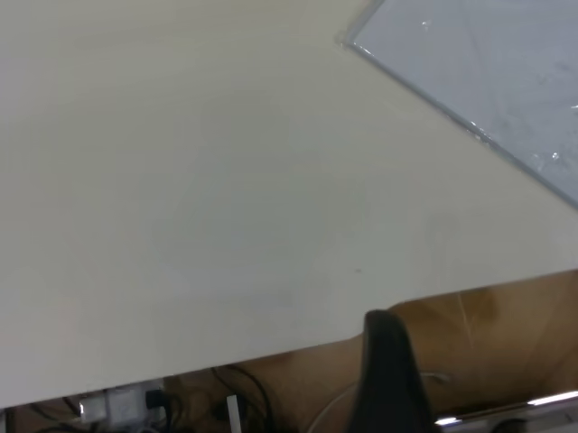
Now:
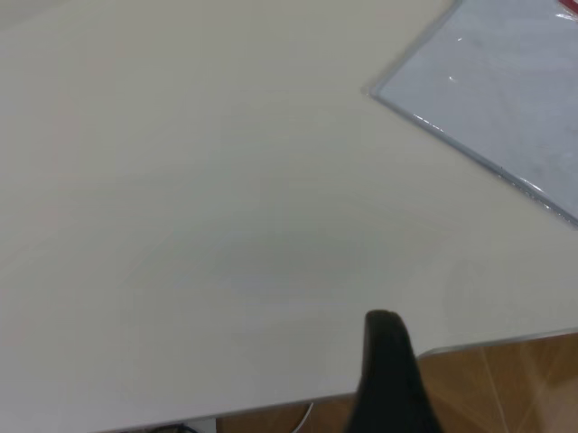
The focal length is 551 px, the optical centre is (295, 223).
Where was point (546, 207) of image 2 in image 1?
[508, 159]
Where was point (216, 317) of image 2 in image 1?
[205, 281]
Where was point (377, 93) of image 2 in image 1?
[350, 41]
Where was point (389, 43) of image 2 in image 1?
out of view
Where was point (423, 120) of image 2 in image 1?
[394, 70]
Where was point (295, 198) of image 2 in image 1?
[273, 160]
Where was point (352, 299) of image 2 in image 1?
[330, 258]
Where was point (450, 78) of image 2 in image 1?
[423, 24]
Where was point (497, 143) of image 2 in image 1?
[467, 95]
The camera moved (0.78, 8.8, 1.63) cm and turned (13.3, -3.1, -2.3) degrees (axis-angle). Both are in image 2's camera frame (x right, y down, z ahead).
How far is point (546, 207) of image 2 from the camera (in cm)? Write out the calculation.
Same point in image 1: (508, 159)
Lens distortion: small
Corrected for the turn = (508, 159) rotated by (-13.3, 3.1, 2.3) degrees = (543, 297)
Parallax in y = 297 − 207 = 90 px
Pixels from centre = 297 − 223 = 74 px
Depth = (focal length × move down − pixels from centre × move ahead) ÷ parallax = (551 × 8.8 − 74 × 1.63) ÷ 90 = (4848.8 − 120.62) ÷ 90 = 4728.18 ÷ 90 = 52.5 cm
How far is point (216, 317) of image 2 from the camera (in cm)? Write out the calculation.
Same point in image 1: (205, 281)
Lens distortion: small
Corrected for the turn = (205, 281) rotated by (-13.3, 3.1, 2.3) degrees = (227, 412)
Parallax in y = 412 − 317 = 95 px
Pixels from centre = 412 − 223 = 189 px
Depth = (focal length × move down − pixels from centre × move ahead) ÷ parallax = (551 × 8.8 − 189 × 1.63) ÷ 95 = (4848.8 − 308.07) ÷ 95 = 4540.73 ÷ 95 = 47.8 cm
